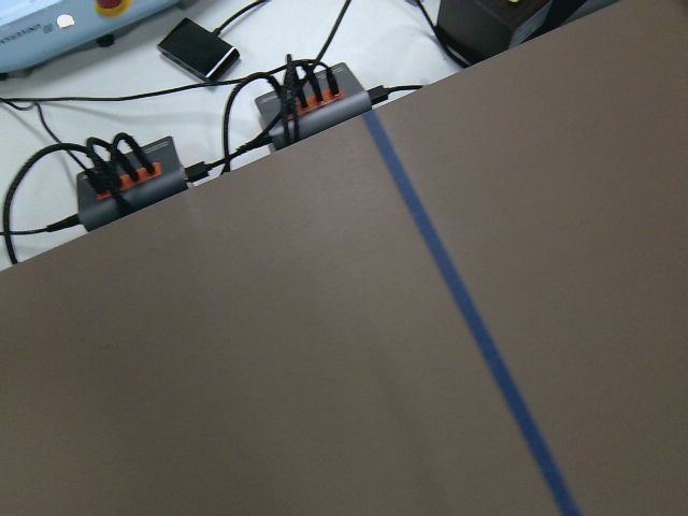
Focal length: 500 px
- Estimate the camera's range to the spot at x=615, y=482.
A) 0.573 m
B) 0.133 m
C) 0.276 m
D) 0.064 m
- C
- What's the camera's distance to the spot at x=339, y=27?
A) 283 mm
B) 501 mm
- B
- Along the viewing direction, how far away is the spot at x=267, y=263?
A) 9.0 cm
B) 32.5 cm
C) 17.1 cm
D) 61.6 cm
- B
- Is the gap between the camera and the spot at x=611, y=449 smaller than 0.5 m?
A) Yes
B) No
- A
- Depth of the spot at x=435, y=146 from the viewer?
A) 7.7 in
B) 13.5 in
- B
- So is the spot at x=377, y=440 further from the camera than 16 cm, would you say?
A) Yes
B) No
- A
